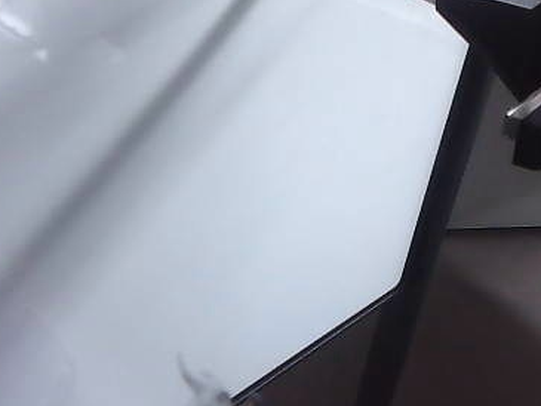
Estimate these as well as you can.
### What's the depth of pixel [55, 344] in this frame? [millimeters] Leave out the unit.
420

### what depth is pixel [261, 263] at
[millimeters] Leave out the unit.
533

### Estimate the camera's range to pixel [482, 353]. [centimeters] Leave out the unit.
162.9

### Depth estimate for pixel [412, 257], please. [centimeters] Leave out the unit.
74.0

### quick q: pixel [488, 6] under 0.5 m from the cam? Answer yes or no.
yes

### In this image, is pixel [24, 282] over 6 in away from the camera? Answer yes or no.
yes

